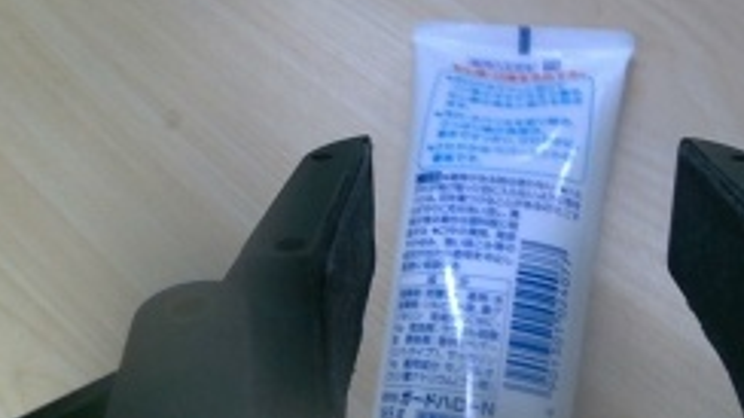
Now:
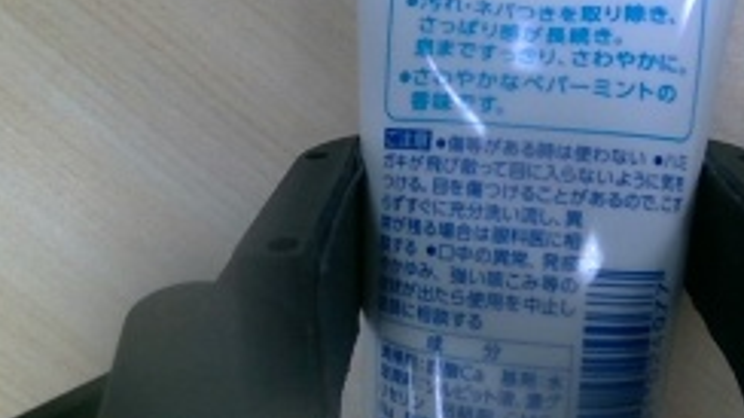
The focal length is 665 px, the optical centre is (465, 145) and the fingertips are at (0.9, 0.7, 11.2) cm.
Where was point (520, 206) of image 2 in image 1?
[485, 206]
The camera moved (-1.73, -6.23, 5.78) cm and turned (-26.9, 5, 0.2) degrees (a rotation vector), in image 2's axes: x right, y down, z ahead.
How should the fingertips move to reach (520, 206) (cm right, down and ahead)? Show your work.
Same point in image 1: (485, 206)
Lens distortion: small
With the camera's turn undone = (485, 206) rotated by (26.9, -5, -0.2) degrees = (425, -119)
Disparity in y = -119 - 206 = -325 px
Pixels from centre = -119 - 145 = -264 px
Depth = (focal length × move down - pixels from centre × move ahead) / disparity = (665 × (-6.23) - (-264) × 5.78) / (-325) = (-4142.95 - (-1525.92)) / (-325) = -2617.03 / (-325) = 8.1 cm
Right of the camera = (x - centre x) × depth / focal length = (520 - 465) × 8.1 / 665 = 0.7 cm
Down from the camera = (y - centre y) × depth / focal length = (206 - 145) × 8.1 / 665 = 0.7 cm
Offset = (right, down, depth) - fingertips = (0.7, 0.7, 8.1) - (0.9, 0.7, 11.2) = (-0.2, 0.0, -3.1) cm
Between the fingers? maybe
